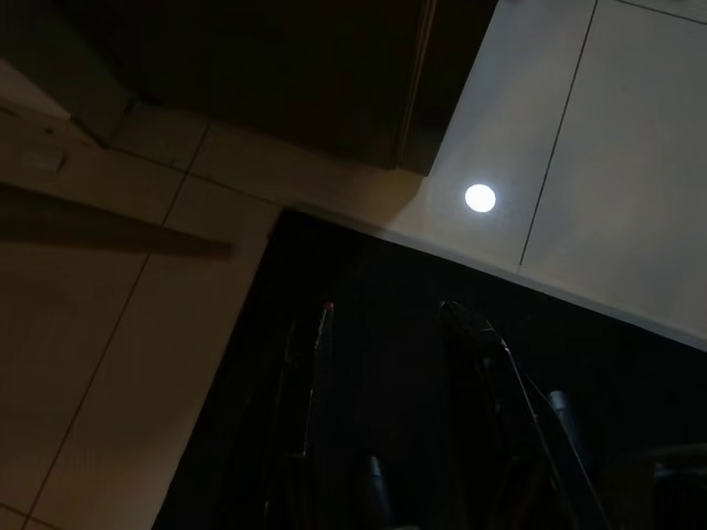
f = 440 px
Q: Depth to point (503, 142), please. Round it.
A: 78 cm
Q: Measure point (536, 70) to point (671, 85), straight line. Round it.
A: 25 cm
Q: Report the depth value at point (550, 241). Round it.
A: 74 cm
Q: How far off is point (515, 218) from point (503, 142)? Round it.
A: 14 cm
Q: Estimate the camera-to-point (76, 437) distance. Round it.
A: 71 cm
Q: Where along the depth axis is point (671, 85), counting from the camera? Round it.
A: 81 cm
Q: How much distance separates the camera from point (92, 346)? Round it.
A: 74 cm
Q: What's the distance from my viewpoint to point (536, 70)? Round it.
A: 81 cm
